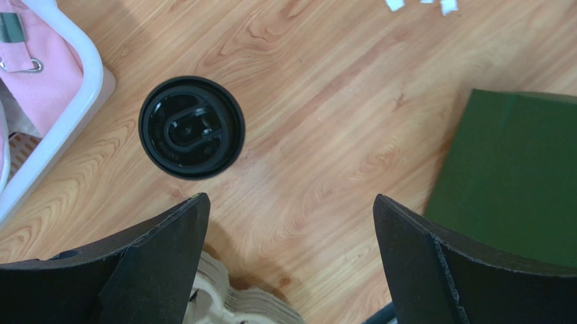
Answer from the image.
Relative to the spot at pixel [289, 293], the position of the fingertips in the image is higher.
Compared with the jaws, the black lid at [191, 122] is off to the left.
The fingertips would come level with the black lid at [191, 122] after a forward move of 0.096 metres.
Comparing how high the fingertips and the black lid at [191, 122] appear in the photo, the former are lower.
